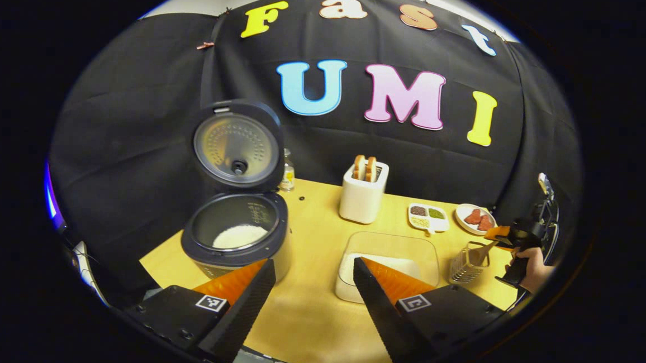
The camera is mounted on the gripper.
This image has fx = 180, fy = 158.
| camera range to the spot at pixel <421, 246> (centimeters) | 37.5 |
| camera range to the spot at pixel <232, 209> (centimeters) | 42.7 |
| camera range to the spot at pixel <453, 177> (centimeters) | 67.8 |
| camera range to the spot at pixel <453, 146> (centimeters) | 62.6 |
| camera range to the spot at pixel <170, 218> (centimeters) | 70.1 |
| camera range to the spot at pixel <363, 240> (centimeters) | 41.4 |
